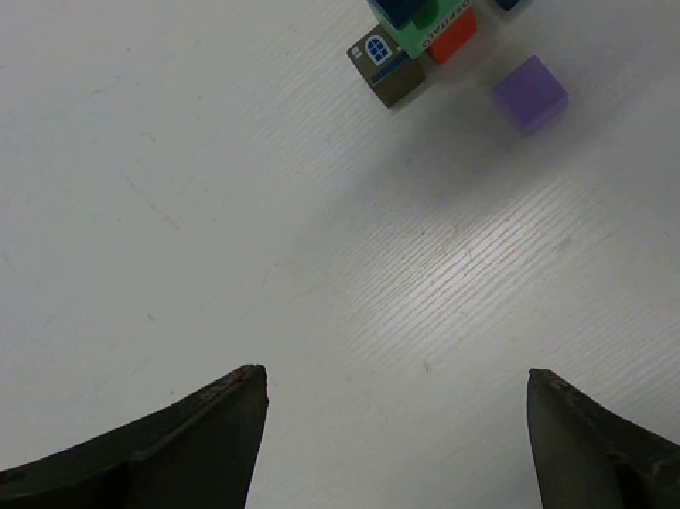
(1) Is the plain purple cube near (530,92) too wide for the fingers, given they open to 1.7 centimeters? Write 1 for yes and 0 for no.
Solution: 1
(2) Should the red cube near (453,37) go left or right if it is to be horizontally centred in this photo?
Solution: Left.
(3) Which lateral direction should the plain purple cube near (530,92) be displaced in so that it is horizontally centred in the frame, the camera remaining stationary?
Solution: Left.
